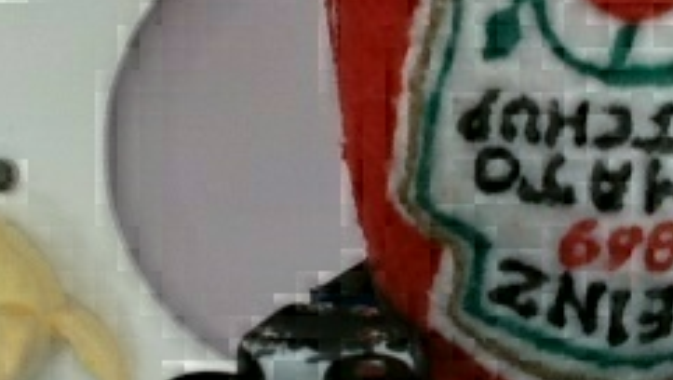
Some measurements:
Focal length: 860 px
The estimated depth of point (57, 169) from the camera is 17.0 inches.
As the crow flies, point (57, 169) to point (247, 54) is 4.3 inches.
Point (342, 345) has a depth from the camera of 5.1 inches.
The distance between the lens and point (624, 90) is 4.5 inches.
